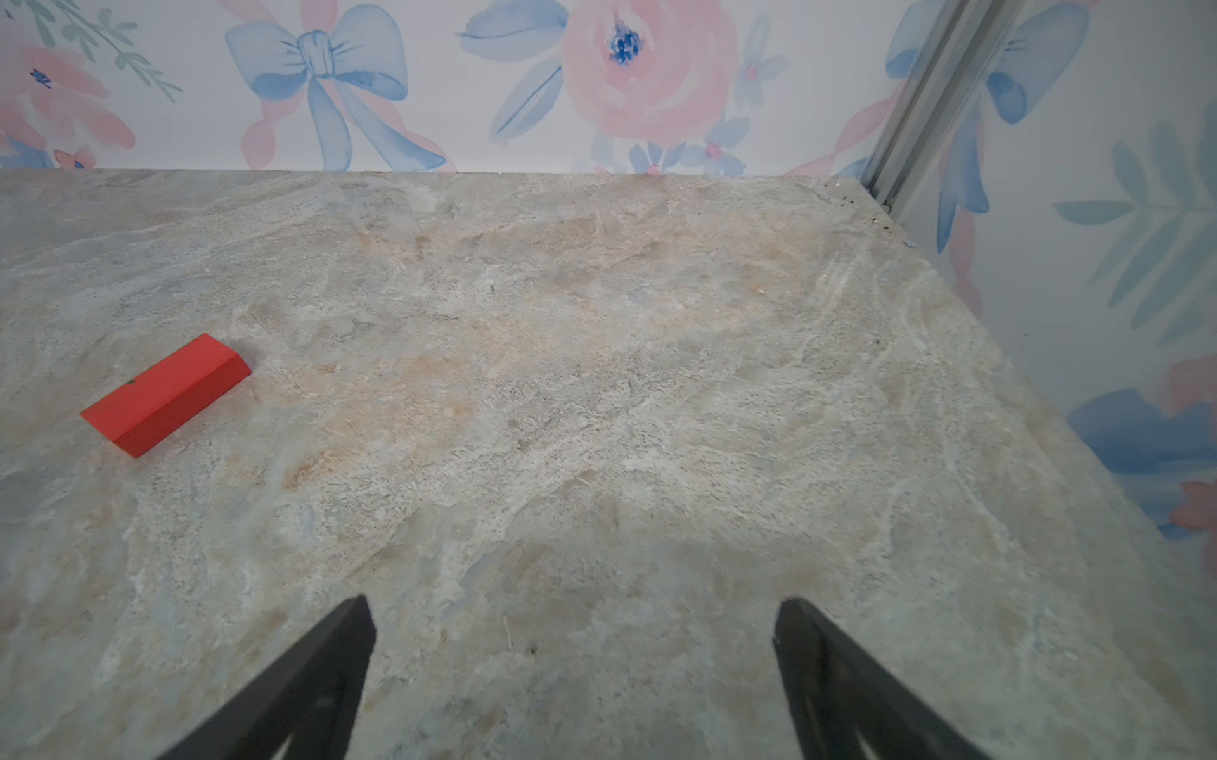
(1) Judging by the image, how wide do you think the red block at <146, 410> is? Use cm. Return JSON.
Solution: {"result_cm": 3.3}
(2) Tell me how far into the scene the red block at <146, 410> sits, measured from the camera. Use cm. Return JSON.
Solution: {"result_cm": 20.3}
